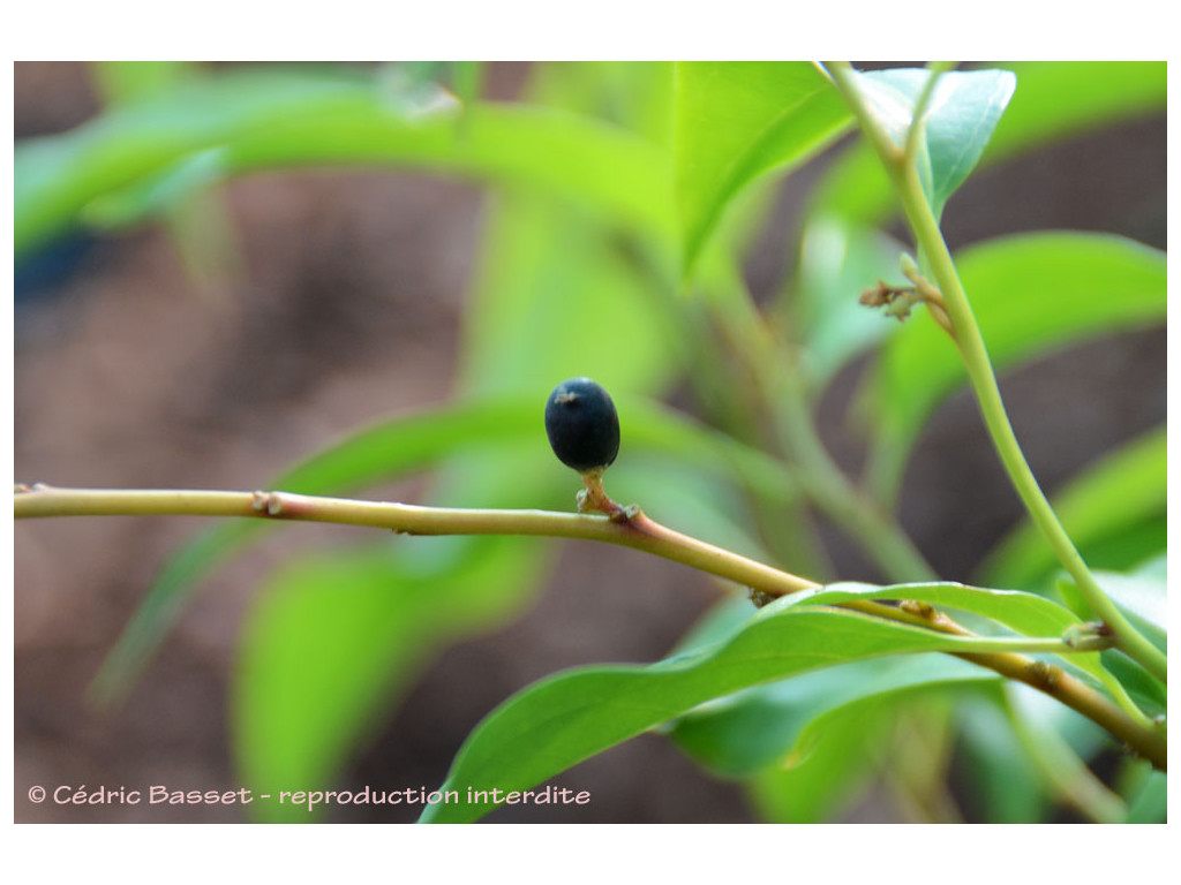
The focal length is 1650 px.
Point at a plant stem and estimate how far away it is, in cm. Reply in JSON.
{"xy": [609, 535], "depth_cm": 17.1}
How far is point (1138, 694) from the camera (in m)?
0.197
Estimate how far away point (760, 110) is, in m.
0.207
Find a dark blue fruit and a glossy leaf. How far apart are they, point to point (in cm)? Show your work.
Dark blue fruit: pixel (583, 425), depth ≈ 17.0 cm
Glossy leaf: pixel (653, 698), depth ≈ 19.4 cm
Gap across the image ≈ 3.3 cm
Depth gap = 19.4 − 17.0 = 2.4 cm
Total distance = √(gap across the image² + depth gap²) = √(3.3² + 2.4²) = 4.1 cm
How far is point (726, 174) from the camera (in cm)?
21.6
